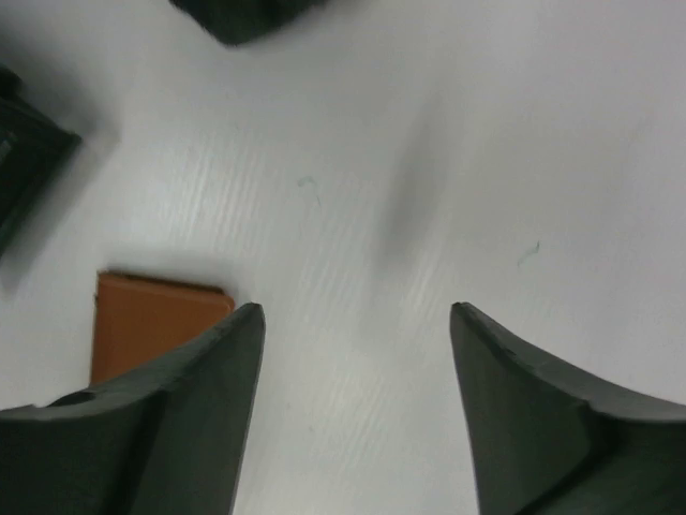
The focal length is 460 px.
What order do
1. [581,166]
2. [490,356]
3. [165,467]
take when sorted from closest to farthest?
[165,467] → [490,356] → [581,166]

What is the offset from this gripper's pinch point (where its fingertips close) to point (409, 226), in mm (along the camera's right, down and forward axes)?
(35, -35, 116)

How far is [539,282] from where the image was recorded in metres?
0.270

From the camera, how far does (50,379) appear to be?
0.287m

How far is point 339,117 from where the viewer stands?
0.839 feet

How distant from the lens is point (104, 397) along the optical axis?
0.076 meters

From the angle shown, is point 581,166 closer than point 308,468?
Yes

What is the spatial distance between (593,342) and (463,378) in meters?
0.187

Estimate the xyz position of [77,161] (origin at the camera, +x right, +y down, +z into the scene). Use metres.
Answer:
(-0.148, -0.054, 0.263)

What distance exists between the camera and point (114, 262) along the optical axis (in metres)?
0.273

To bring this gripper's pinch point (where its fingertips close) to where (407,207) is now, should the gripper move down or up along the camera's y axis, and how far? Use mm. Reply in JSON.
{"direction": "up", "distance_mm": 46}

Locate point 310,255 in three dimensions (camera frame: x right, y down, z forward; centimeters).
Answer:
(-1.9, -0.1, 27.0)

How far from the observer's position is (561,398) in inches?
2.83

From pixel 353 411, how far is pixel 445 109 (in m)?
0.187

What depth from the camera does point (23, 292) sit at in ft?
0.911

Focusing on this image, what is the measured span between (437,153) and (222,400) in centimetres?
19.4

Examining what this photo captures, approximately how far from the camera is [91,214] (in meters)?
0.268

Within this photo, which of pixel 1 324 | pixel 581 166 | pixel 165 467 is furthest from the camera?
pixel 1 324

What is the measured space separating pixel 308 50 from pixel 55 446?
0.240 metres

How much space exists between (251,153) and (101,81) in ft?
0.292

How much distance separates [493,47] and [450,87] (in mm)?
31

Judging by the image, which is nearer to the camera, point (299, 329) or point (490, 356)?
point (490, 356)

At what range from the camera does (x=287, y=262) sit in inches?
10.66

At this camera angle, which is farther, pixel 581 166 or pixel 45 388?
pixel 45 388

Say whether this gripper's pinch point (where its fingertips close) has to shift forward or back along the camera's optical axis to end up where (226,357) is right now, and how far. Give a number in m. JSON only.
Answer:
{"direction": "back", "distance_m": 0.040}

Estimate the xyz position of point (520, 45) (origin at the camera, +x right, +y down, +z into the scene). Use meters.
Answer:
(0.096, -0.115, 0.247)

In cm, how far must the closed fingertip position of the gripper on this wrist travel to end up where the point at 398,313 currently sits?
13.0
